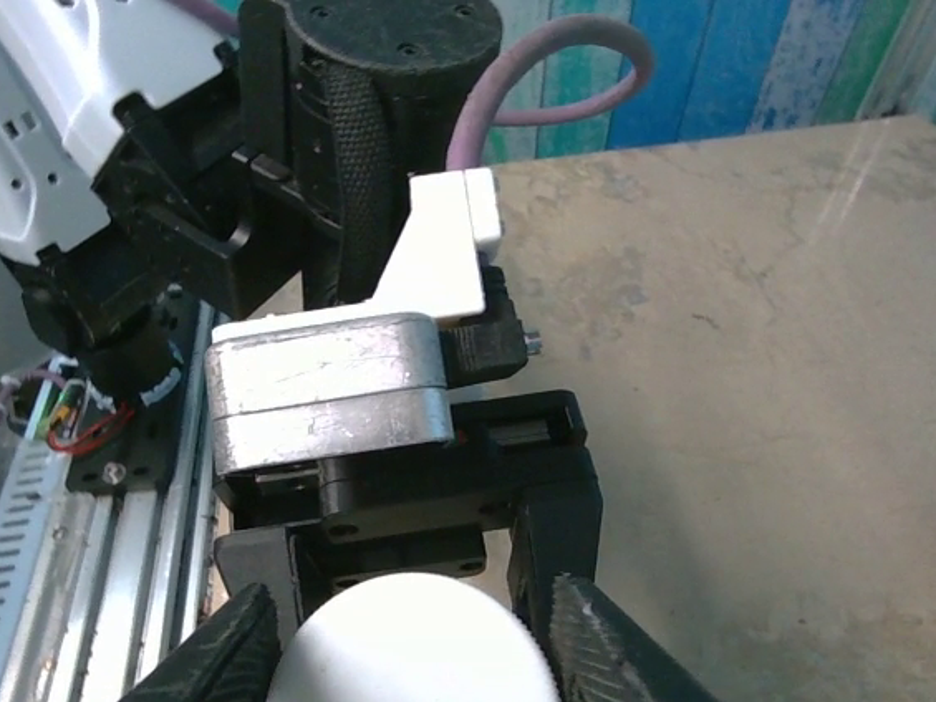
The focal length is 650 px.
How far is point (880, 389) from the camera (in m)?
0.444
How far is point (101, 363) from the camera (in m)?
0.437
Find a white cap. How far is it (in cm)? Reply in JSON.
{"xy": [411, 687], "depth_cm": 8.3}
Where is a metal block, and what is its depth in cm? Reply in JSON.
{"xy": [357, 384], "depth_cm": 10.8}
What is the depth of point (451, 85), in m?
0.159
